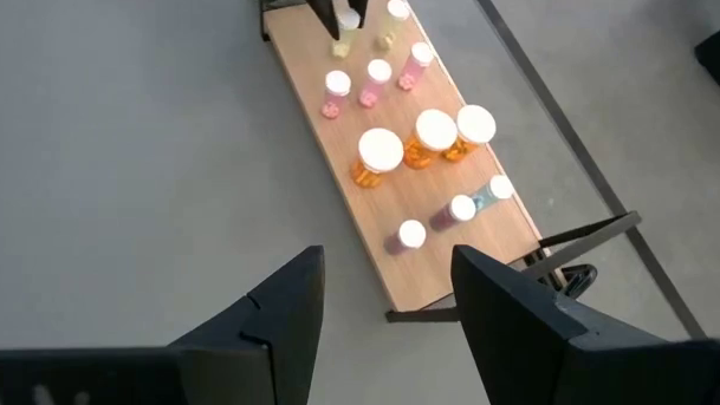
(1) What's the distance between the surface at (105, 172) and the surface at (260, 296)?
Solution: 44 centimetres
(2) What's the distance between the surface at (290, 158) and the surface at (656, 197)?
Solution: 181 centimetres
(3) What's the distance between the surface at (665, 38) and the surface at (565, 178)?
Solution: 114 centimetres
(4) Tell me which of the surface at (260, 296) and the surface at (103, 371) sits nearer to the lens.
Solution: the surface at (103, 371)
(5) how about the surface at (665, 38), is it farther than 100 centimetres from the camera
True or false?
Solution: true
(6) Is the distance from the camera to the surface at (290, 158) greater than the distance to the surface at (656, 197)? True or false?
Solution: false
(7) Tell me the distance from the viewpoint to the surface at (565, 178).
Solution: 157 centimetres
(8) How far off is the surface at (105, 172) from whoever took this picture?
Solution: 42 centimetres
